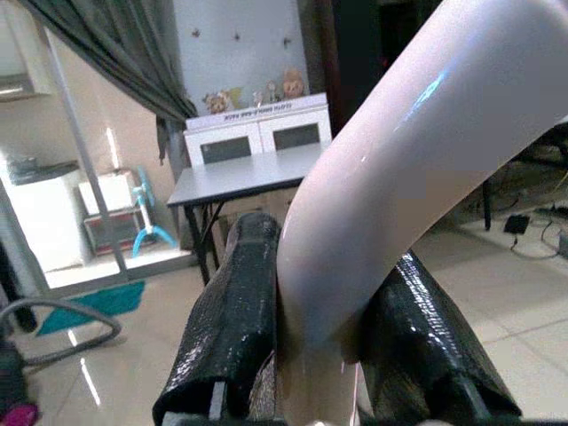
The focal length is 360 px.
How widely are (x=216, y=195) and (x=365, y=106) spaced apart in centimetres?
97.1

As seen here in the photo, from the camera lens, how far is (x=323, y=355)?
7.1 centimetres

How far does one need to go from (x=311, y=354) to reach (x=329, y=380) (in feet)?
0.036

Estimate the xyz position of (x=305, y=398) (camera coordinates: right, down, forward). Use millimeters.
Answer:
(5, 42, 80)

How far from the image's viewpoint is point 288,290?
0.213ft

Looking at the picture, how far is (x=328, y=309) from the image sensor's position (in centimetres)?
6.4

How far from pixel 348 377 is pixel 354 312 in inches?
0.89

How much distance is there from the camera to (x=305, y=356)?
71 millimetres

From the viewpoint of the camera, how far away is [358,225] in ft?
0.189

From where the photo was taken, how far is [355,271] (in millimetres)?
60

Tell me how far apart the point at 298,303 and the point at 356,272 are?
0.040 ft

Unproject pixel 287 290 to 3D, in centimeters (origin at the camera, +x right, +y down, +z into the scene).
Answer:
(0.1, 1.5, 6.5)

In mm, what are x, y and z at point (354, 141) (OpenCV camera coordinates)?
(12, -11, 60)

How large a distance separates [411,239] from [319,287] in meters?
0.018

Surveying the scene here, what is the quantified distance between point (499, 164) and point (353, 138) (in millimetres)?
29

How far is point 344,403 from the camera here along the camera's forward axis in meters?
0.085

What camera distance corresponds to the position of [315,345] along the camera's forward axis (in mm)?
69

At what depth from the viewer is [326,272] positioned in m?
0.061
